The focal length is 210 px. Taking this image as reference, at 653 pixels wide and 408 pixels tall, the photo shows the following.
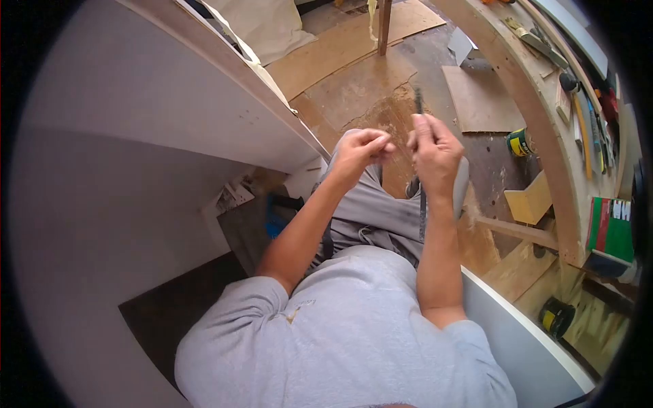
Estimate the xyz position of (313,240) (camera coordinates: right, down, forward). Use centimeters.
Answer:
(-3.0, 6.1, 42.7)

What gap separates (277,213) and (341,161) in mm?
408

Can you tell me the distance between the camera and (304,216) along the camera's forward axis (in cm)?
41.3

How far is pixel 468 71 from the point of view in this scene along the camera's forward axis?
903mm

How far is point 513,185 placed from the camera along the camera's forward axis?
36.23 inches

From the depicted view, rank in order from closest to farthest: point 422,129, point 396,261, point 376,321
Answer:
point 376,321 → point 422,129 → point 396,261

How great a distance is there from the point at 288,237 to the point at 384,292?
0.217m

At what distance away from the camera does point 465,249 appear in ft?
3.295

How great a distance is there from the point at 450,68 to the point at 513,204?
3.028 feet

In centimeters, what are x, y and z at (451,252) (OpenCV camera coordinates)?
(22.2, 7.4, 32.4)

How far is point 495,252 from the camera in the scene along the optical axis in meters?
1.010

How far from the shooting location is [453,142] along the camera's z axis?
0.855 feet

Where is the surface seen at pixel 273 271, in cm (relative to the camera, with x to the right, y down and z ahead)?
(-11.1, 12.2, 40.6)

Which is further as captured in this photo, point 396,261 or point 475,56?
point 475,56

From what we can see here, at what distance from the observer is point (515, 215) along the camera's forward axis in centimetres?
89.7

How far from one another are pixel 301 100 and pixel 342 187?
3.105 ft

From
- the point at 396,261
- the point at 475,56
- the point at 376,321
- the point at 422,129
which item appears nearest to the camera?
the point at 376,321

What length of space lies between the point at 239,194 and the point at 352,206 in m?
0.443

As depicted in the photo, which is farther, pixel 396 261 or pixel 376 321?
pixel 396 261

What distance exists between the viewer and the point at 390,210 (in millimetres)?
553

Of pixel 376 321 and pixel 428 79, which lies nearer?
pixel 376 321

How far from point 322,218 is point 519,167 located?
4.271 feet

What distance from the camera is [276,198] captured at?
2.359ft
